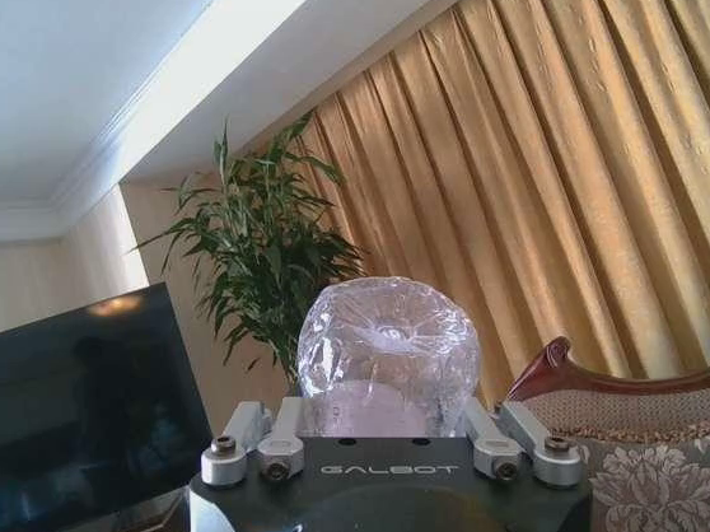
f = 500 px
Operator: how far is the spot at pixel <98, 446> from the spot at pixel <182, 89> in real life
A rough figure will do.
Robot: About 163 cm.
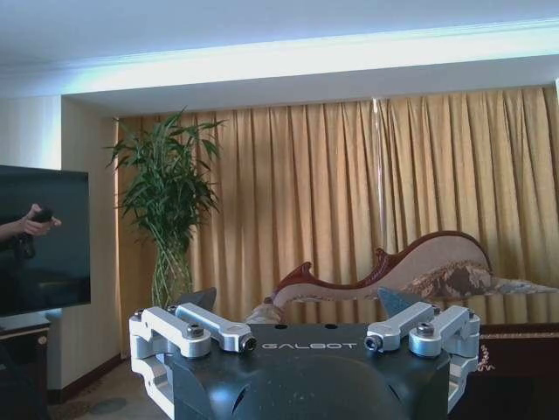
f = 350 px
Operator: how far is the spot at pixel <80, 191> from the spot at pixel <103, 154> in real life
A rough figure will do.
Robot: About 80 cm.
